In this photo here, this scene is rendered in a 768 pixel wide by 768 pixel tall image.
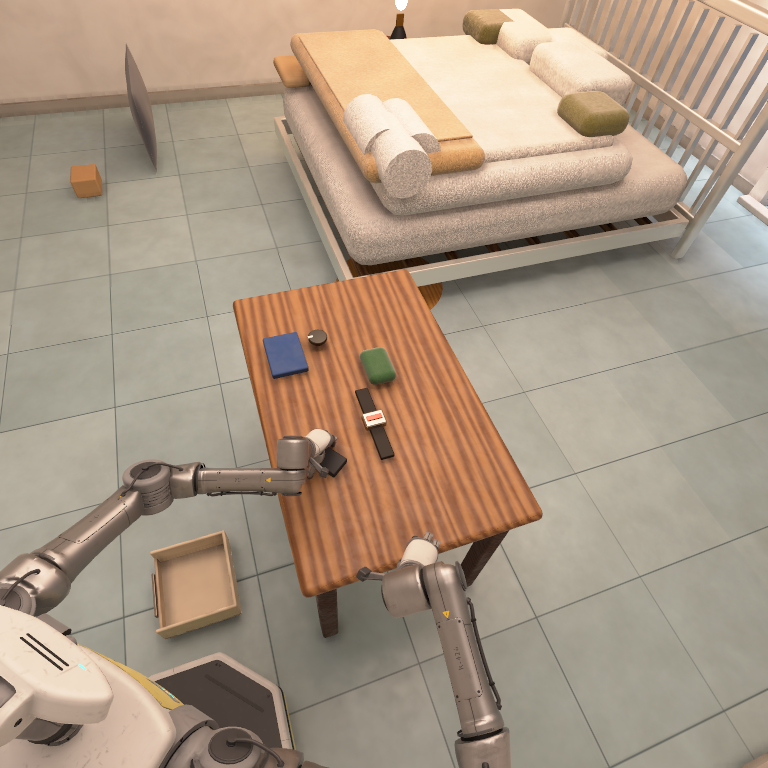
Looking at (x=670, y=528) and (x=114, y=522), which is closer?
(x=114, y=522)

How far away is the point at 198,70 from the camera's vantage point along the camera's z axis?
166.91 inches

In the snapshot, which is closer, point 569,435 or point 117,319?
point 569,435

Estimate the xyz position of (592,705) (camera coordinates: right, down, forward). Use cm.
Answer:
(75.2, 115.9, 181.7)

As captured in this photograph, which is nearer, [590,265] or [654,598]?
[654,598]

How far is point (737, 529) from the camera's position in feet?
7.442

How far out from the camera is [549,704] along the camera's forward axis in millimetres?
1810

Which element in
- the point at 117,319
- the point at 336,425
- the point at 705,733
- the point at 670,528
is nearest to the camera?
the point at 336,425

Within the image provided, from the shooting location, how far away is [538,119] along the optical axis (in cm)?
281.5

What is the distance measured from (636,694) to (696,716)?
212 millimetres

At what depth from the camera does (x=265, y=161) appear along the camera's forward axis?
12.695ft

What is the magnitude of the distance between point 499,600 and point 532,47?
3.348m

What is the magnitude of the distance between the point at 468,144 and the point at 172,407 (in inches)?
76.83

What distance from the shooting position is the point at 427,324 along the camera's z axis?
1.835 m

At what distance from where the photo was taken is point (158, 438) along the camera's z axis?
236.1 centimetres

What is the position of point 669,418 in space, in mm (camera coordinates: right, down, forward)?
(1486, 180, 2622)

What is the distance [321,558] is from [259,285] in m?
2.105

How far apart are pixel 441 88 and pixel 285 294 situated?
192.2 cm

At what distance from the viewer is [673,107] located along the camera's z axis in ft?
10.489

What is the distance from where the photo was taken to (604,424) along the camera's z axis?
8.440ft

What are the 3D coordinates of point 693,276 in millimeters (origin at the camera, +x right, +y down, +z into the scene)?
(2058, -715, 3349)

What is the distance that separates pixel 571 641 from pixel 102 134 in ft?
15.167

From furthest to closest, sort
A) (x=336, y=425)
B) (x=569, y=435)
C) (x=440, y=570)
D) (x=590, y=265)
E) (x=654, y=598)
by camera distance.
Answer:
(x=590, y=265)
(x=569, y=435)
(x=654, y=598)
(x=336, y=425)
(x=440, y=570)
